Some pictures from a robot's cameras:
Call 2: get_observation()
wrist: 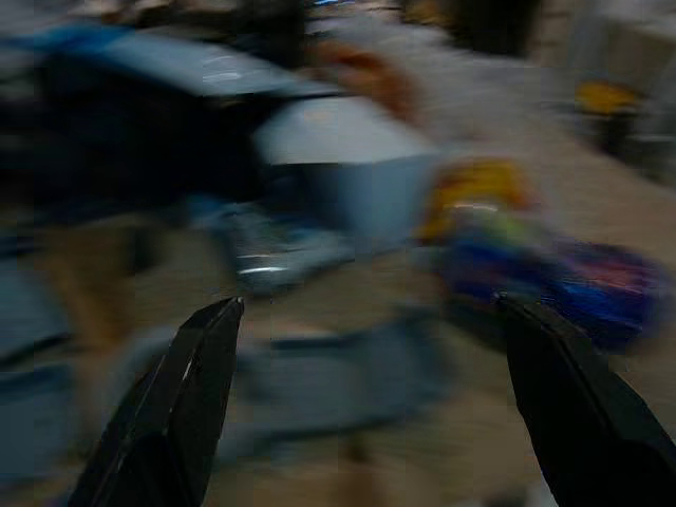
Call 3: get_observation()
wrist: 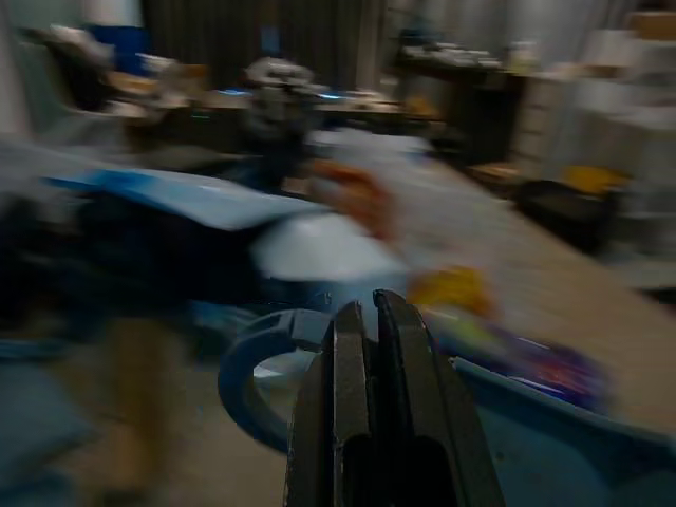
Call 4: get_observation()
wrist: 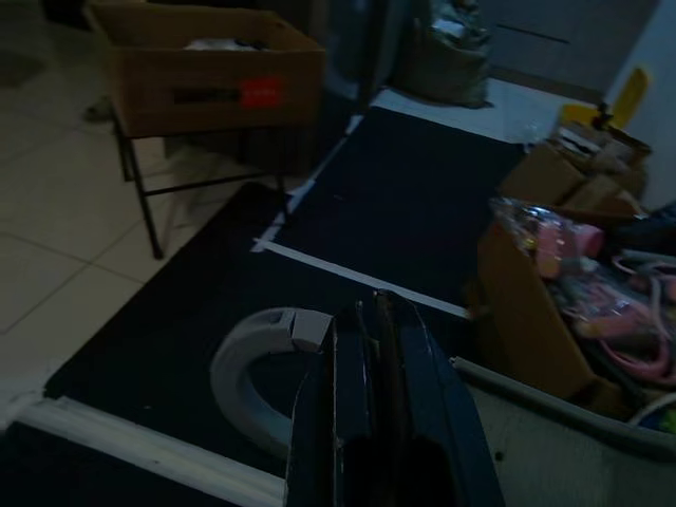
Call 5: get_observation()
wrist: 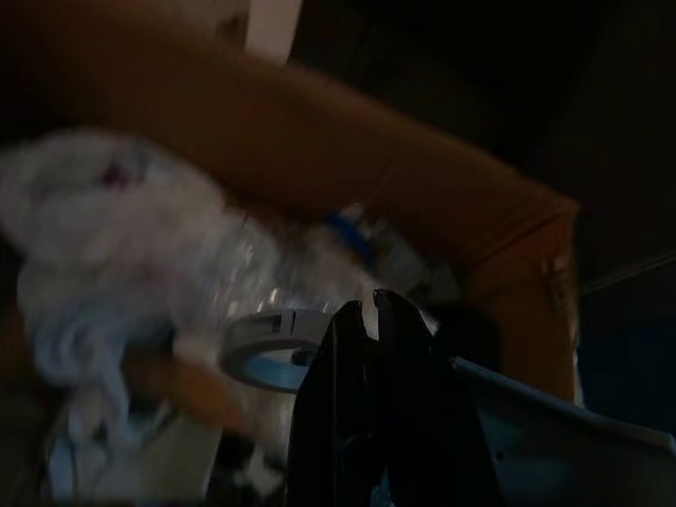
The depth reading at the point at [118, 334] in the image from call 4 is 98.0 cm.
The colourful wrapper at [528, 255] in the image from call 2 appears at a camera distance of 22.0 cm.
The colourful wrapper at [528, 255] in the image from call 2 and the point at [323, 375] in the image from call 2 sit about 11.9 cm from each other.
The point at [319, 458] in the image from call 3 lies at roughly 6.8 cm from the camera.
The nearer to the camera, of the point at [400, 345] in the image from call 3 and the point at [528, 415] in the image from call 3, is the point at [400, 345] in the image from call 3.
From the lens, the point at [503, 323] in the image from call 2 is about 10.3 cm away.
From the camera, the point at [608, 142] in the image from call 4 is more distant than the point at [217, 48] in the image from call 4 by 26.3 cm.
